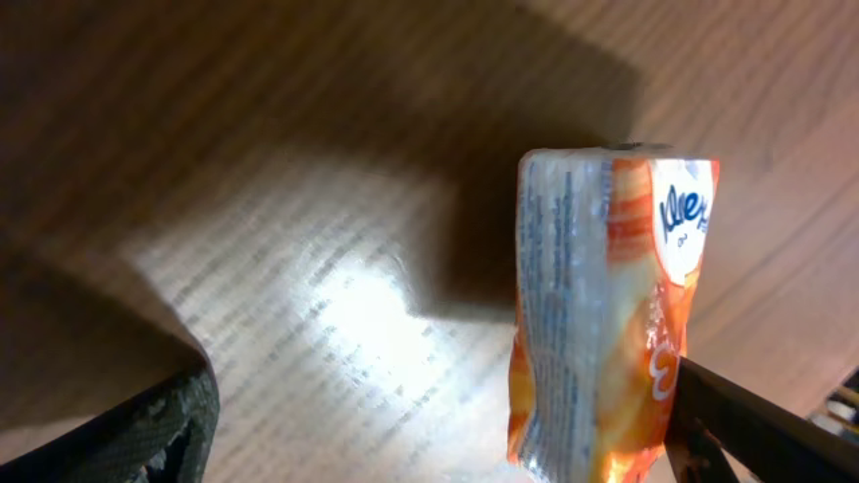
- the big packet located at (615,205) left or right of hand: Right.
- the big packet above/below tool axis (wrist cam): 4.5 cm up.
